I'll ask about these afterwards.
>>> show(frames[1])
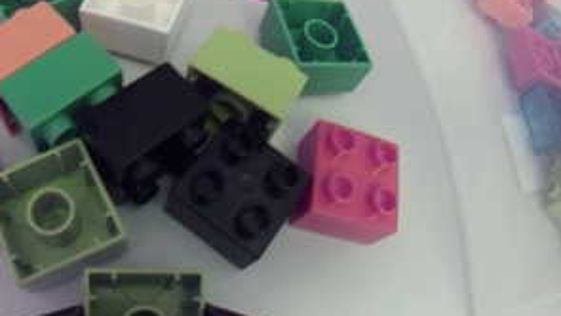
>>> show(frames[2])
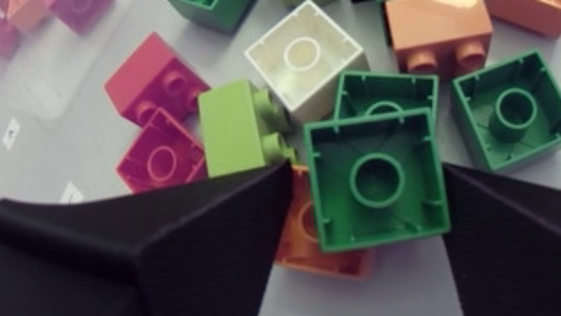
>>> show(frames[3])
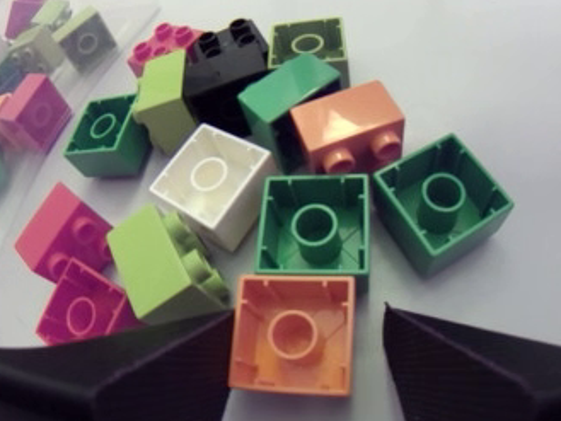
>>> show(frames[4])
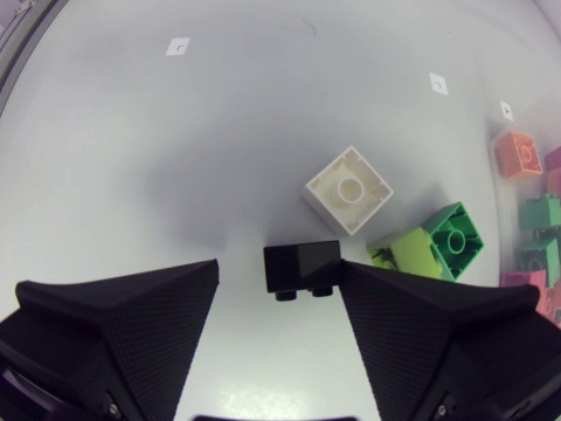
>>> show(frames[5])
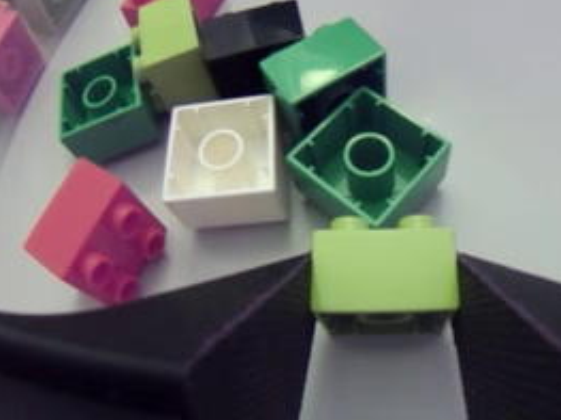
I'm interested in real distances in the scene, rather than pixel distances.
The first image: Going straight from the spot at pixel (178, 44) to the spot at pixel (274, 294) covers 3.8 inches.
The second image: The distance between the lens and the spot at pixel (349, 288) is 5.2 inches.
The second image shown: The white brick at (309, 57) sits 5.2 inches from the camera.
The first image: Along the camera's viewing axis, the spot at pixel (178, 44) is 6.3 inches out.
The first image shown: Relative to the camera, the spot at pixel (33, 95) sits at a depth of 4.0 inches.
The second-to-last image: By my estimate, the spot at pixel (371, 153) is 5.8 inches from the camera.
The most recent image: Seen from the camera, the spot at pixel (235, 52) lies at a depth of 5.4 inches.
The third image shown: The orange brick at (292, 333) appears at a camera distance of 3.9 inches.
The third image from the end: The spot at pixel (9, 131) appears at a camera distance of 6.3 inches.
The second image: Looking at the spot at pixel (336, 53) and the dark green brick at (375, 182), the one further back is the spot at pixel (336, 53).
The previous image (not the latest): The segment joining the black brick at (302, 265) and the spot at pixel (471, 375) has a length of 3.2 inches.
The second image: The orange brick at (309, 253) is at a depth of 4.7 inches.
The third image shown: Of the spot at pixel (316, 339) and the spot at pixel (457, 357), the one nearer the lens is the spot at pixel (457, 357).
